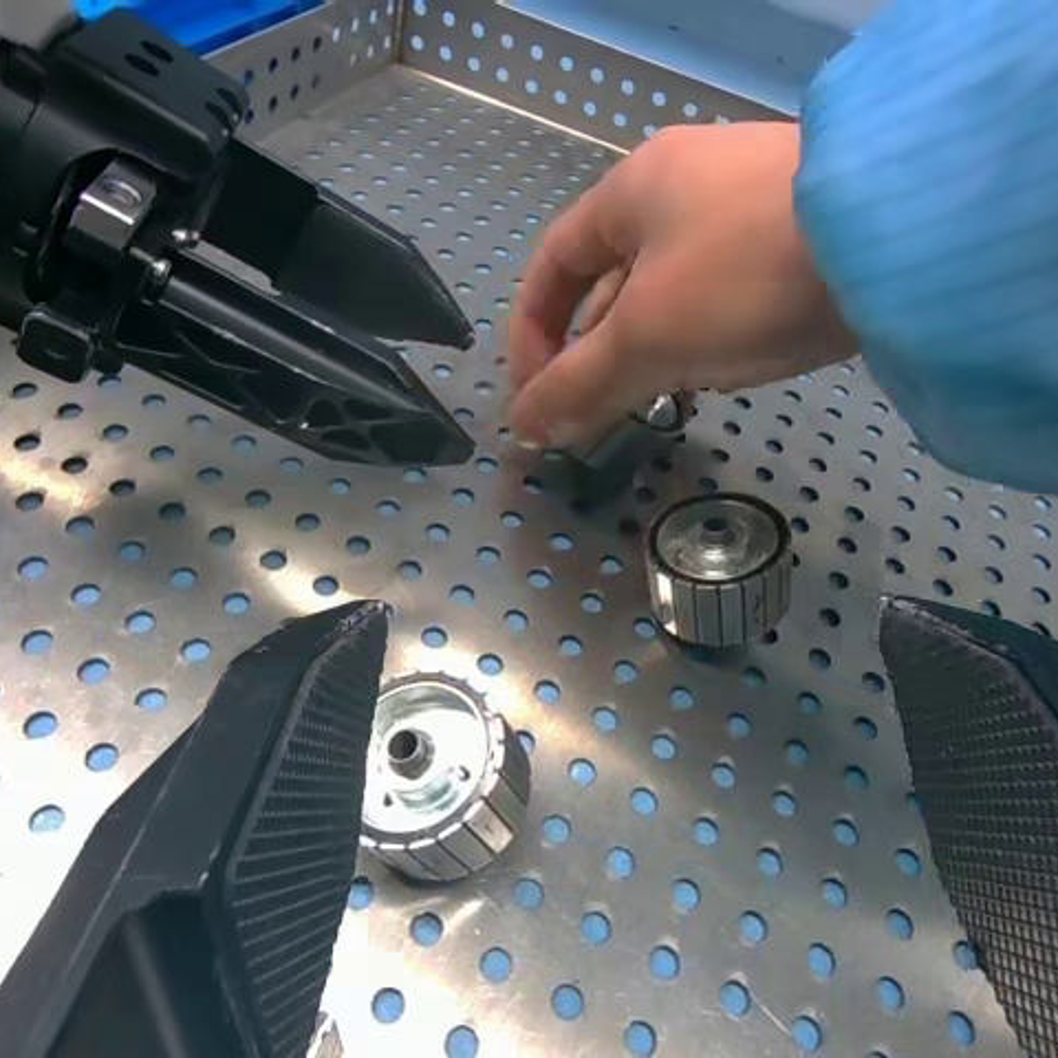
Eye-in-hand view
Determine whether the metal roller near (717,549) is narrower than 2 cm. (yes/no) -> no
